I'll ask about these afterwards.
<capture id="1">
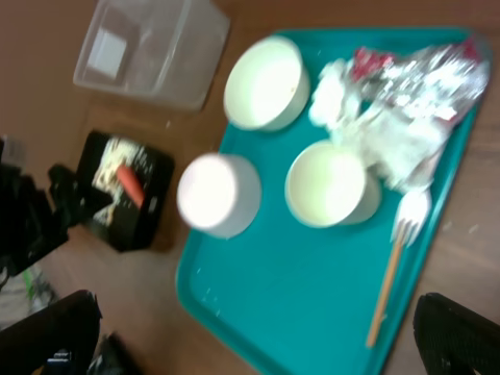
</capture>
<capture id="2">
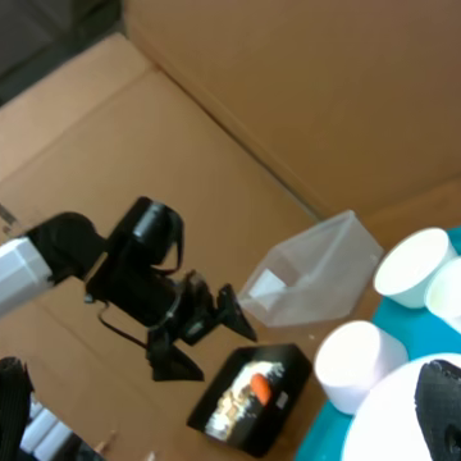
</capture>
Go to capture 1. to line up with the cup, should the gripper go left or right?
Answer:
right
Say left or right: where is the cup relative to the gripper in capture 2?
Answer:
right
